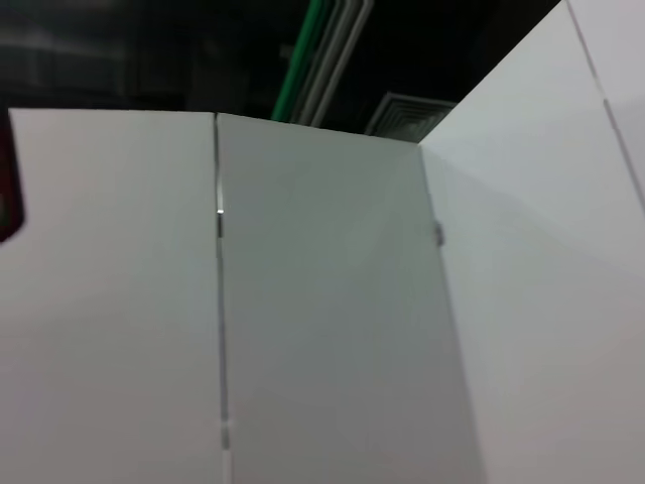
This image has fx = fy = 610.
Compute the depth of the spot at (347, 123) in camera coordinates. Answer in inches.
138.4in.
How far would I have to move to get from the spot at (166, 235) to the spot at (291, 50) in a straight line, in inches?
103.2in.
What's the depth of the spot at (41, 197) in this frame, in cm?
91.2cm.
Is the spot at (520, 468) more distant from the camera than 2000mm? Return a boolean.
False
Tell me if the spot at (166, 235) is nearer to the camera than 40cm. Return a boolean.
False
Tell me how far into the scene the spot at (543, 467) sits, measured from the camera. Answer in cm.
83.8cm.
